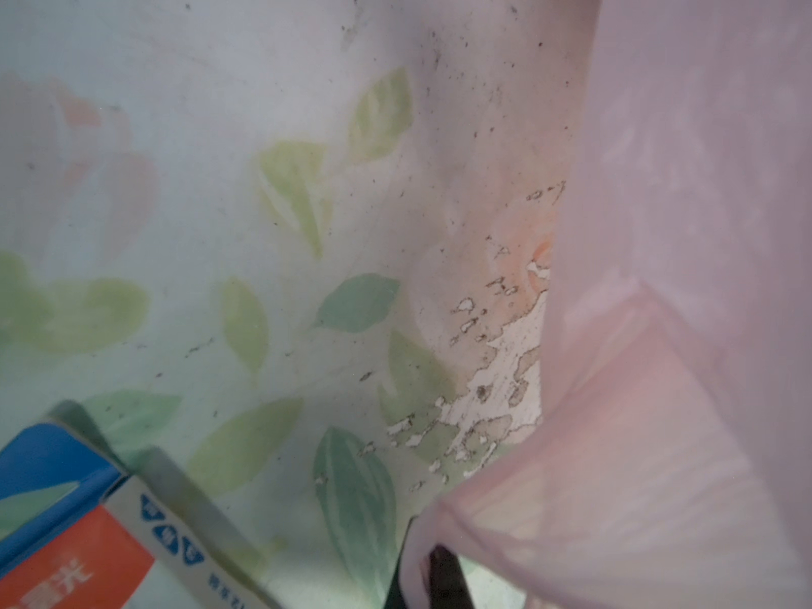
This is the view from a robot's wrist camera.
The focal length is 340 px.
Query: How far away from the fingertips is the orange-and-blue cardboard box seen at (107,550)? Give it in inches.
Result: Close to 2.9 inches.
